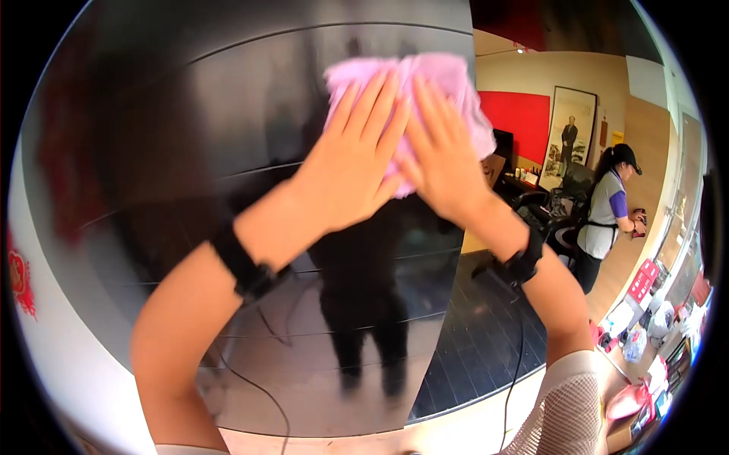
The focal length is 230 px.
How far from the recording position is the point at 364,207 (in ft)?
0.717

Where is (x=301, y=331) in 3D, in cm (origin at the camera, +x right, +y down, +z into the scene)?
(-25.5, 42.4, 86.1)

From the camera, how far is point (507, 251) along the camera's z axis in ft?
0.719

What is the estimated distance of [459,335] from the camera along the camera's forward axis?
1545 millimetres

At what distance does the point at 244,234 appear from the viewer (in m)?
0.152

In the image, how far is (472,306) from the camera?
1.761 metres

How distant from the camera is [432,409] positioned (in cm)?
106.9

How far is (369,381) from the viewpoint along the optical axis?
1.084m

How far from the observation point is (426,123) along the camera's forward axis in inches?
8.41

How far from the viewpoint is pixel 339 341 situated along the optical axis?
928 mm

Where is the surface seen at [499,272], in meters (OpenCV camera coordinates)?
(0.165, 0.054, 0.245)
